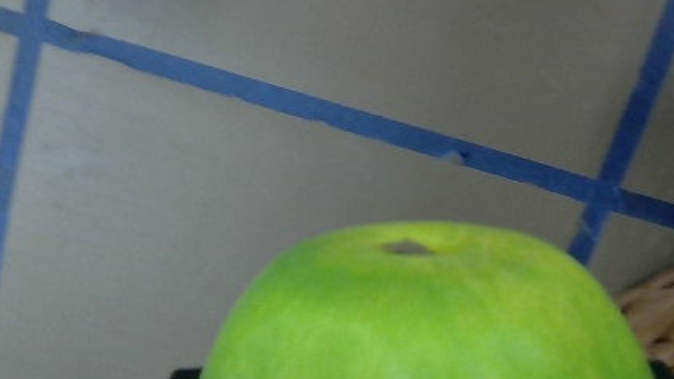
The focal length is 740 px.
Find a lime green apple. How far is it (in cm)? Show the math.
Position in the image: (417, 359)
Edge pixels: (206, 361), (646, 361)
Size in pixels = 646 - 206 = 440 px
Real size ≈ 8.8 cm
Distance from the camera = focal length * real size / size in pixels = 740 * 8.8 / 440 = 14.8 cm
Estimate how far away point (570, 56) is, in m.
0.281
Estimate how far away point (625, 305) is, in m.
0.287
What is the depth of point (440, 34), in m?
0.283
